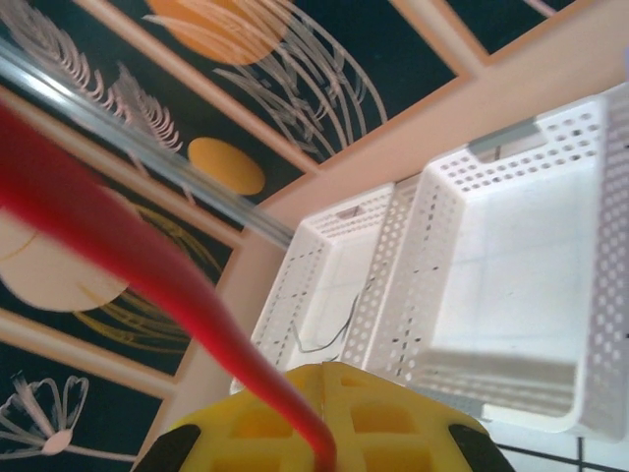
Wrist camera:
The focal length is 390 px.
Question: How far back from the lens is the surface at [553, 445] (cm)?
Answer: 30.7 cm

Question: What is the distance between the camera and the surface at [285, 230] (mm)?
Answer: 982 mm

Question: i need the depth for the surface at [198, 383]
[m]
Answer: 0.800 m

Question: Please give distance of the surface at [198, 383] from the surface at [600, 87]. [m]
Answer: 0.825 m

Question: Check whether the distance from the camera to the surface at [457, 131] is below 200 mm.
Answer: no

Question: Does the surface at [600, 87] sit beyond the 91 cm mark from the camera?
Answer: no

